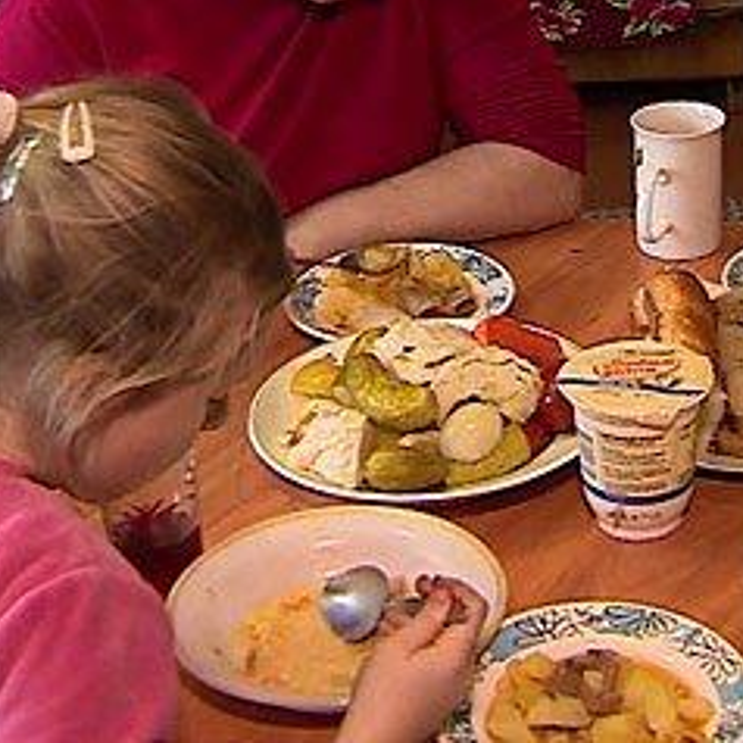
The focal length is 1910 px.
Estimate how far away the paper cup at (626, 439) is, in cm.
129.5
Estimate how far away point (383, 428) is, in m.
1.407
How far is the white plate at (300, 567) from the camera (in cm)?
128.8
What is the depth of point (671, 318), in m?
1.486
